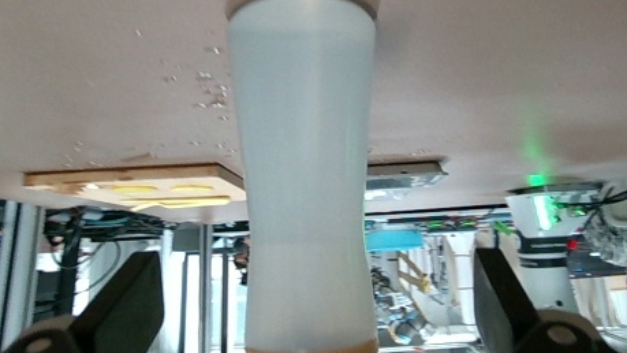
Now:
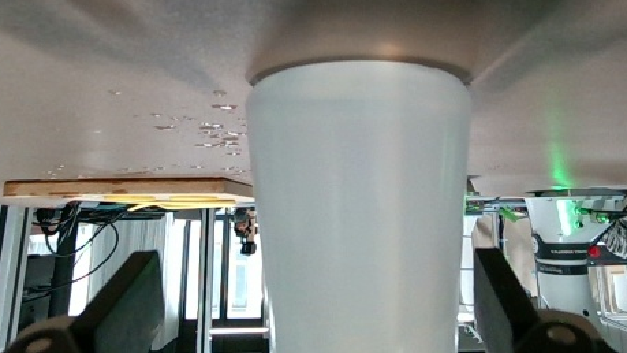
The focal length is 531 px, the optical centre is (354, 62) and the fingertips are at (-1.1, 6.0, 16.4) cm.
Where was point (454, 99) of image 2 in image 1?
[363, 29]
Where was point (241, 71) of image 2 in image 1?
[221, 6]
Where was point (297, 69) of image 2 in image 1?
[257, 3]
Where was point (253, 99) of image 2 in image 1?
[230, 35]
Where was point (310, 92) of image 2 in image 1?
[266, 24]
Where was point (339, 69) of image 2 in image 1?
[286, 2]
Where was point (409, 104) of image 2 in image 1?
[332, 34]
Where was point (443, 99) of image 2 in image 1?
[355, 29]
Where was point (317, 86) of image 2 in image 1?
[271, 18]
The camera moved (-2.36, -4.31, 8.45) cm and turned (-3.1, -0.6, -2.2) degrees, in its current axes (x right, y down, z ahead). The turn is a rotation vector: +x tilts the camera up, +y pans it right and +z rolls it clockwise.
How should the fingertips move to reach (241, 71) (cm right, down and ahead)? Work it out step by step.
Same point in image 1: (221, 6)
Lens distortion: small
Without the rotation = (221, 6) rotated by (3.1, 0.6, 2.2) degrees = (229, -28)
Disparity in y = -28 - 71 = -99 px
Pixels from centre = -28 - 62 = -90 px
Depth = (focal length × move down - pixels from centre × move ahead) / disparity = (531 × (-4.31) - (-90) × 8.45) / (-99) = (-2288.61 - (-760.5)) / (-99) = -1528.11 / (-99) = 15.4 cm
Right of the camera = (x - centre x) × depth / focal length = (241 - 354) × 15.4 / 531 = -3.3 cm
Down from the camera = (y - centre y) × depth / focal length = (71 - 62) × 15.4 / 531 = 0.3 cm
Offset = (right, down, depth) - fingertips = (-3.3, 0.3, 15.4) - (-1.1, 6.0, 16.4) = (-2.2, -5.7, -1.0) cm
Would the fingertips close on that exact spot? no
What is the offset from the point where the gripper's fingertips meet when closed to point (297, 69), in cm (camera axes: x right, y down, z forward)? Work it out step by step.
Same point in image 1: (257, 3)
Lens distortion: small
Without the rotation = (257, 3) rotated by (3.1, 0.6, 2.2) degrees = (265, -30)
Disparity in y = -30 - 69 = -99 px
Pixels from centre = -30 - 62 = -92 px
Depth = (focal length × move down - pixels from centre × move ahead) / disparity = (531 × (-4.31) - (-92) × 8.45) / (-99) = (-2288.61 - (-777.4)) / (-99) = -1511.21 / (-99) = 15.3 cm
Right of the camera = (x - centre x) × depth / focal length = (297 - 354) × 15.3 / 531 = -1.6 cm
Down from the camera = (y - centre y) × depth / focal length = (69 - 62) × 15.3 / 531 = 0.2 cm
Offset = (right, down, depth) - fingertips = (-1.6, 0.2, 15.3) - (-1.1, 6.0, 16.4) = (-0.5, -5.8, -1.1) cm
Would the fingertips close on that exact spot? no
